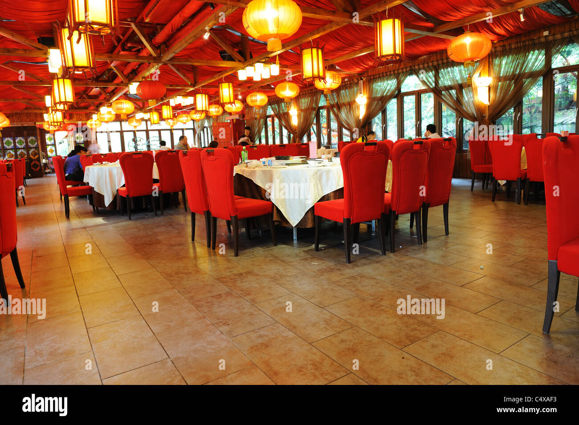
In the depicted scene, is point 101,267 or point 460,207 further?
point 460,207

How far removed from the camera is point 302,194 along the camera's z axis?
4.04 meters

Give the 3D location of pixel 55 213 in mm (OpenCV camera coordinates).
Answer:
(-4167, 16, 7246)

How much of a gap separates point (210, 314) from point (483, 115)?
8.63 metres

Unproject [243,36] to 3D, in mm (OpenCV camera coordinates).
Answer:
(-1055, -4067, 9391)

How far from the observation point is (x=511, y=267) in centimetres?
318

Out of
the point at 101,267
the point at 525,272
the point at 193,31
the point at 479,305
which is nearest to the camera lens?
the point at 479,305

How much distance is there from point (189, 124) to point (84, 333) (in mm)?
25154

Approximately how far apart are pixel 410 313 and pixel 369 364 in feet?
2.16

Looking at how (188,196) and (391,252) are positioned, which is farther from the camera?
(188,196)

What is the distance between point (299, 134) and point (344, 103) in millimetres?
2732

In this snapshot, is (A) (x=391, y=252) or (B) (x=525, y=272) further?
(A) (x=391, y=252)

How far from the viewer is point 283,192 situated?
411 cm

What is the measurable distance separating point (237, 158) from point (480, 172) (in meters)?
4.46

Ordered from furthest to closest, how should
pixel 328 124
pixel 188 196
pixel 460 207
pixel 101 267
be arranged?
pixel 328 124 → pixel 460 207 → pixel 188 196 → pixel 101 267

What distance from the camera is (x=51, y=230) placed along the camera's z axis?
565 cm

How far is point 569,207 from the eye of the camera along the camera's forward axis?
2.00 meters

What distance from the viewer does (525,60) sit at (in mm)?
8102

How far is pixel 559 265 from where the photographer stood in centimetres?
200

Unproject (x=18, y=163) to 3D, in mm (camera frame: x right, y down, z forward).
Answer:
(-5142, -930, 7707)

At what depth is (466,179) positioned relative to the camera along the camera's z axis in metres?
9.89

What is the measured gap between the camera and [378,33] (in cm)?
452
